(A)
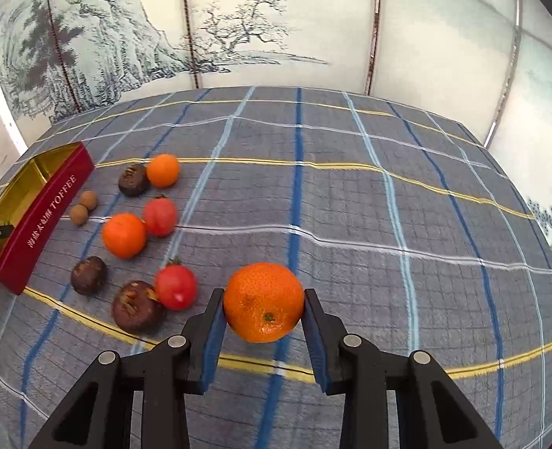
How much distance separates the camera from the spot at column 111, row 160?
30 cm

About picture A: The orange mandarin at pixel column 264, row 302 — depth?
10 cm

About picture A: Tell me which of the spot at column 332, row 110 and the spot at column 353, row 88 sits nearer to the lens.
the spot at column 332, row 110

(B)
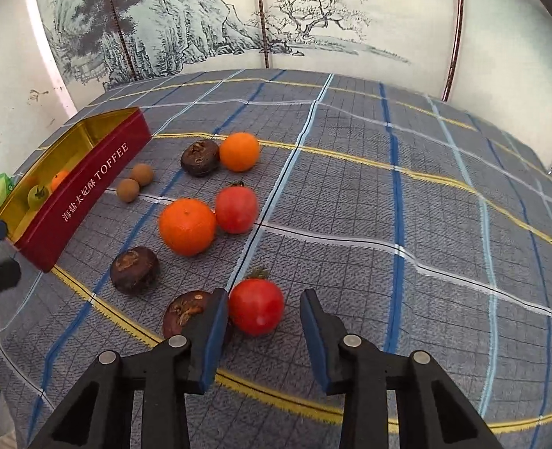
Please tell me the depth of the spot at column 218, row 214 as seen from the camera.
16 cm

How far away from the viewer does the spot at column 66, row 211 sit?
18 cm

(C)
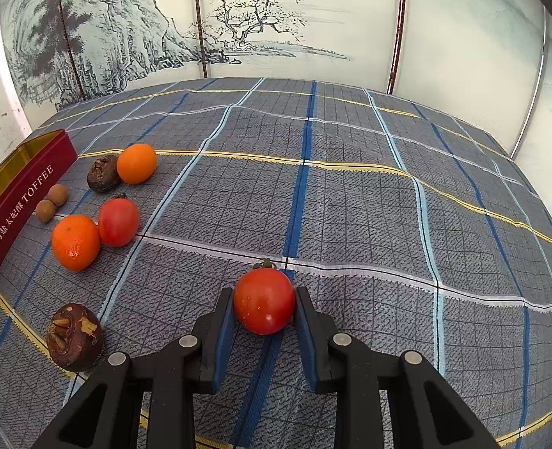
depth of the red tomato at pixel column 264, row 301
10 cm

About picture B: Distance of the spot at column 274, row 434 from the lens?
9 cm

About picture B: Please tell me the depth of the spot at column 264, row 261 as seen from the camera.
16 cm

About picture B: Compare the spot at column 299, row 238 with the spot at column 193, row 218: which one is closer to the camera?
the spot at column 193, row 218

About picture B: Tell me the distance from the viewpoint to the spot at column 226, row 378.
11 cm

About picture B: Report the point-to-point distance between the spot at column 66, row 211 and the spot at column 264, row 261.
21 cm

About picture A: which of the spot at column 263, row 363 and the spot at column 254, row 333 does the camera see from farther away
the spot at column 263, row 363

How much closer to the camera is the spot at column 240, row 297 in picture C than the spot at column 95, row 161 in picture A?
20 cm

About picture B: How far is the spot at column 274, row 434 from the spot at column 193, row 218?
14 cm

